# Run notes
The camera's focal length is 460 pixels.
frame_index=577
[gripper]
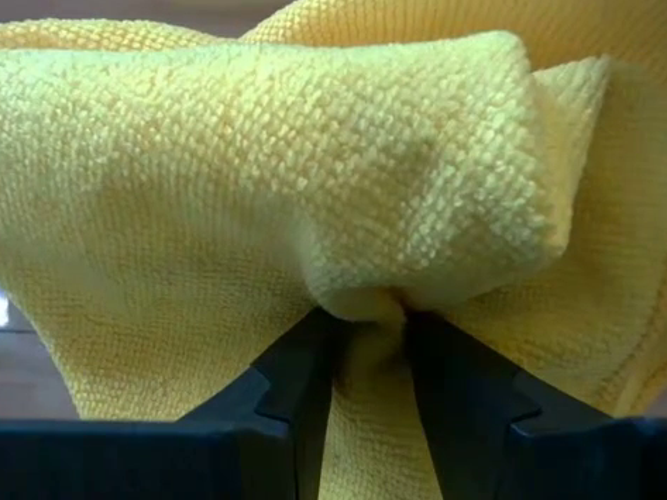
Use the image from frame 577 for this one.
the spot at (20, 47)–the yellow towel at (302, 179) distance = 6.8 cm.
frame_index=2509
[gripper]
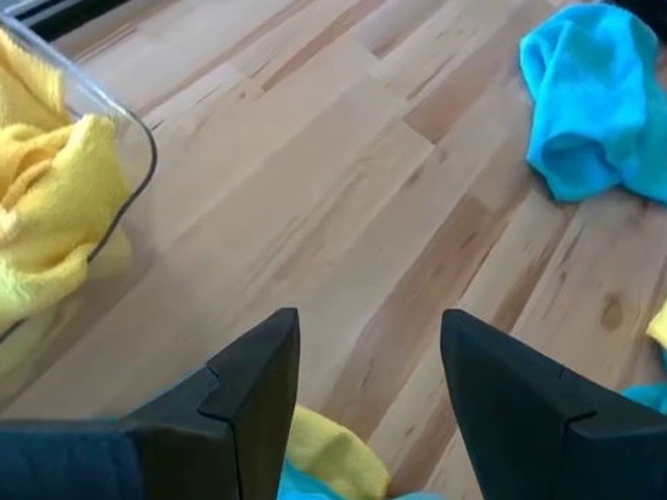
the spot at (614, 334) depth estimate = 35.7 cm.
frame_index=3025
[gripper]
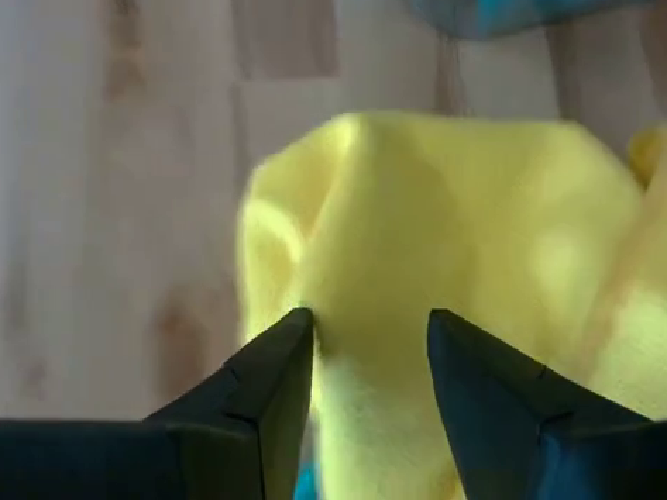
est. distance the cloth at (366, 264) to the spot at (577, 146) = 7.8 cm.
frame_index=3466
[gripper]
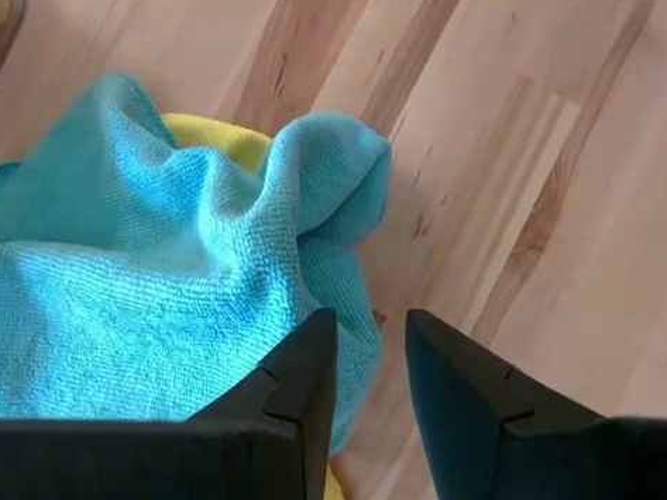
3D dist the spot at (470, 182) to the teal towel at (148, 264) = 16.8 cm.
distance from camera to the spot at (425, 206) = 24.6 cm.
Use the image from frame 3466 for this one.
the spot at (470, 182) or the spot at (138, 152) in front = The spot at (138, 152).
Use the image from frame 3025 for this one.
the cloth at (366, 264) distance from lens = 12.0 cm.
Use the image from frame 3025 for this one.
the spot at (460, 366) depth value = 8.3 cm.
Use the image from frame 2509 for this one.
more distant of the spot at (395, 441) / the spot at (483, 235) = The spot at (483, 235).
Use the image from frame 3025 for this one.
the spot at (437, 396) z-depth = 9.6 cm.
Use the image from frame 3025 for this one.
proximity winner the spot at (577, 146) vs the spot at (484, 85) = The spot at (577, 146).
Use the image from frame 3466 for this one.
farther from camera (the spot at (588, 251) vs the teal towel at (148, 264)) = The spot at (588, 251).
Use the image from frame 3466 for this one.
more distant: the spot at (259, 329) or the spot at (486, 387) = The spot at (259, 329).
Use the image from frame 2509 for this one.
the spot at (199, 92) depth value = 36.0 cm.
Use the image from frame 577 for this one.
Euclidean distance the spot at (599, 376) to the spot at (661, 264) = 2.8 cm.
